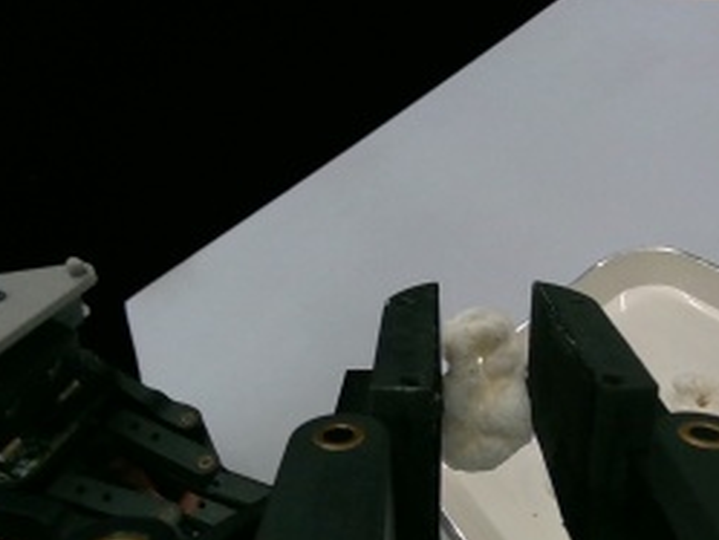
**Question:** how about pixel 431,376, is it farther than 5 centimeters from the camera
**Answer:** Yes

